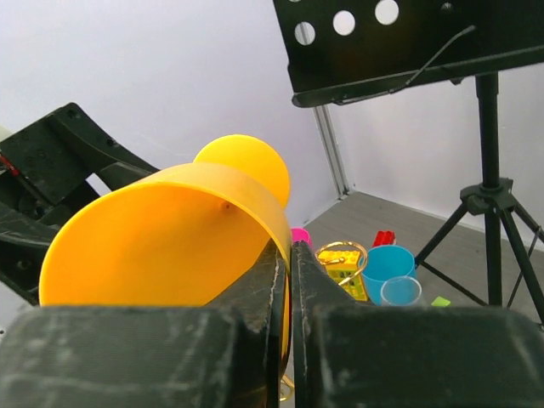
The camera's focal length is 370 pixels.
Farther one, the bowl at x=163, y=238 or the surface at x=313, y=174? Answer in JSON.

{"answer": "surface at x=313, y=174"}

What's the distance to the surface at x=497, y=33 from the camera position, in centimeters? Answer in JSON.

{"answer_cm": 32}

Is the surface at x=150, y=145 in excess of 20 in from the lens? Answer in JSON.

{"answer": true}

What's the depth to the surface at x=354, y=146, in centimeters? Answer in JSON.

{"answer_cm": 100}

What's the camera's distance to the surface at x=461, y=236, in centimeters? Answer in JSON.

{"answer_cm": 77}

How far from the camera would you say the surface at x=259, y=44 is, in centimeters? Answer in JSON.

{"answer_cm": 88}

